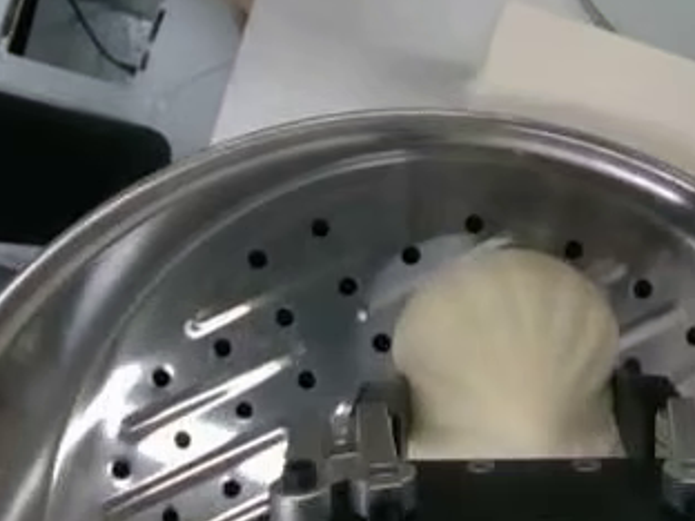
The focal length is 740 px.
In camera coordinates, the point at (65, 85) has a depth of 98.3 centimetres.
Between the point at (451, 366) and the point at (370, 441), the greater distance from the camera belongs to the point at (451, 366).
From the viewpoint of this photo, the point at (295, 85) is 41.0 centimetres away.
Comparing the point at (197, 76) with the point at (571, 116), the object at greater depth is the point at (197, 76).
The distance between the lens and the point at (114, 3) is 103.8 centimetres.
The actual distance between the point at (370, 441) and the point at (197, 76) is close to 86.0 centimetres.
